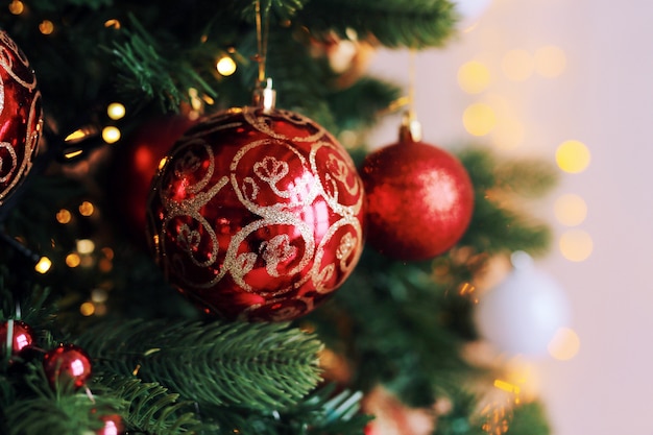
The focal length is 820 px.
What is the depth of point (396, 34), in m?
0.421
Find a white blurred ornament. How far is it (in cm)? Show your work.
Location: (523, 310)
Opposite edges: (501, 349), (543, 273)
Span in the image = √((543 − 501)² + (349 − 273)²) = 87 px
Real span ≈ 5.8 cm
Distance = focal length × real span ÷ span in the image = 820 × 5.8 ÷ 87 = 54.7 cm
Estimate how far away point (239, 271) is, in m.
0.352
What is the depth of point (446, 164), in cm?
41.2
